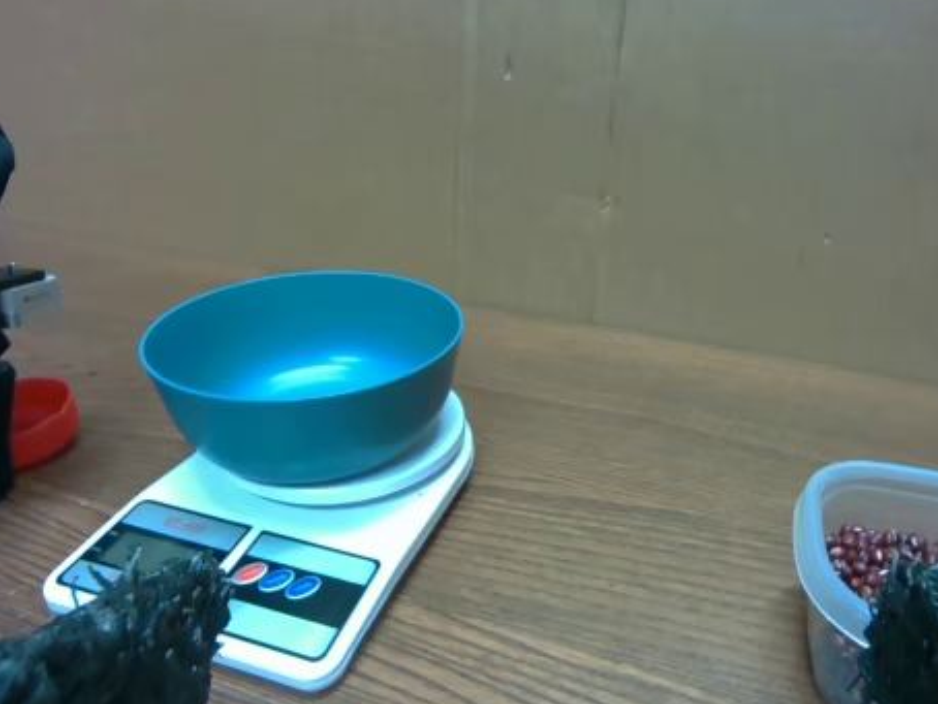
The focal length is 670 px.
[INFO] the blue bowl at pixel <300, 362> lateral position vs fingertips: left 171 millimetres
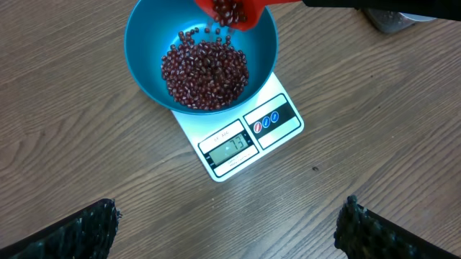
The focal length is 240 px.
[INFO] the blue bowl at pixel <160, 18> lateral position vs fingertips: left 88 millimetres
